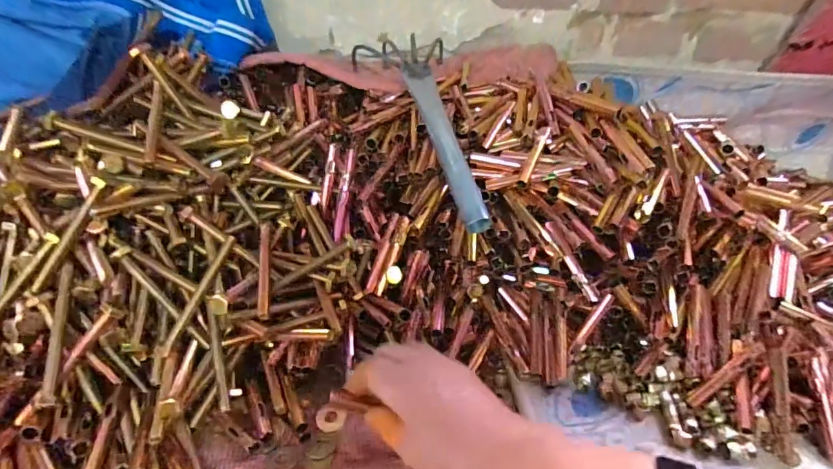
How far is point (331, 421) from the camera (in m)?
0.370
